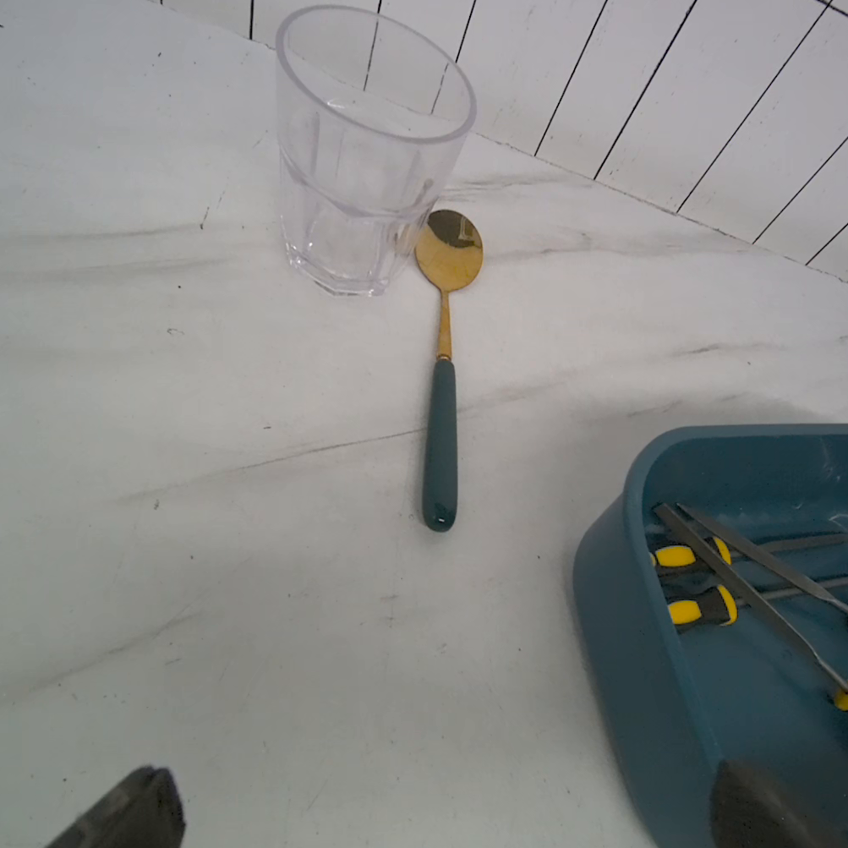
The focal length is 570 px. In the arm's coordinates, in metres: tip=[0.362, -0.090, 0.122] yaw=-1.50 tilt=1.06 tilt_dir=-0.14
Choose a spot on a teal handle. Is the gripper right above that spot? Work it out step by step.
Teal handle: at (442, 396)
Where the gripper would land: (312, 813)
Offset right in the picture ≈ 0.042 m
Offset up in the picture ≈ 0.158 m
Picture right, in the arm's axes = (cos(yaw), sin(yaw)) = (cos(-1.50), sin(-1.50)) = (0.071, -0.997)
Picture up, in the arm's axes = (-sin(yaw), cos(yaw)) = (0.997, 0.071)
Move = offset right * picture right + offset up * picture up = 0.042 * (0.071, -0.997) + 0.158 * (0.997, 0.071) = (0.161, -0.031) m
Goal = tip + move = (0.362, -0.090) + (0.161, -0.031) = (0.523, -0.121) m
Length of the move = sqrt(0.161^2 + (-0.031)^2) = 0.164 m
Lined up (within 0.02 m)? 0.164 >= 0.02, so no
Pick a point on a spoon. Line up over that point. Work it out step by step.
Spoon: at (448, 245)
Where the gripper would land: (312, 813)
Offset right in the picture ≈ 0.044 m
Offset up in the picture ≈ 0.248 m
Picture right, in the arm's axes = (cos(yaw), sin(yaw)) = (cos(-1.50), sin(-1.50)) = (0.071, -0.997)
Picture up, in the arm's axes = (-sin(yaw), cos(yaw)) = (0.997, 0.071)
Move = offset right * picture right + offset up * picture up = 0.044 * (0.071, -0.997) + 0.248 * (0.997, 0.071) = (0.250, -0.026) m
Goal = tip + move = (0.362, -0.090) + (0.250, -0.026) = (0.612, -0.116) m
Length of the move = sqrt(0.250^2 + (-0.026)^2) = 0.251 m
Lined up before the move (within 0.02 m)? 0.251 >= 0.02, so no
